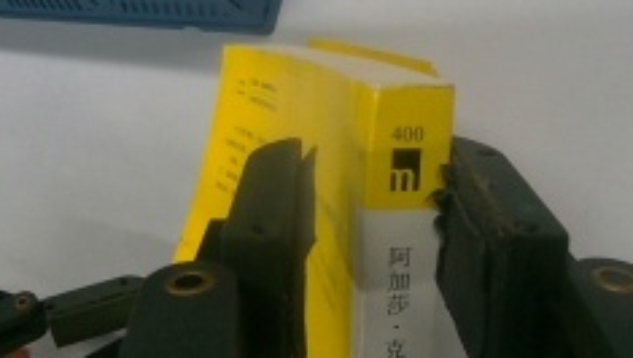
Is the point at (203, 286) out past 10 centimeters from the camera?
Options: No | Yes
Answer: No
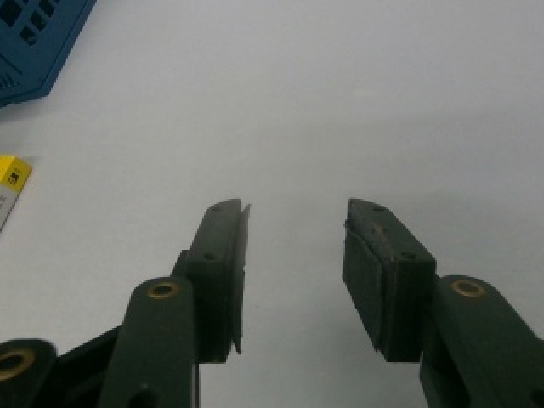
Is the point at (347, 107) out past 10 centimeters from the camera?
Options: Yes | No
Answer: Yes
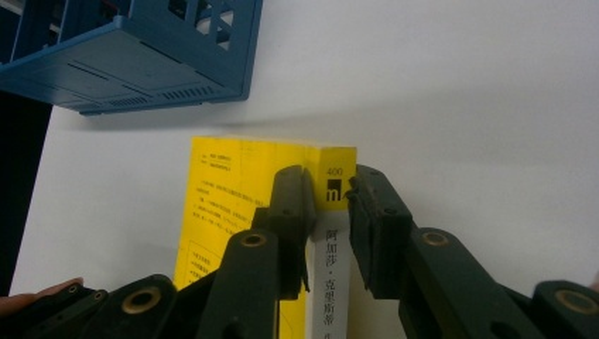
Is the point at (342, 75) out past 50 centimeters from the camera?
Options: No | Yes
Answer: No
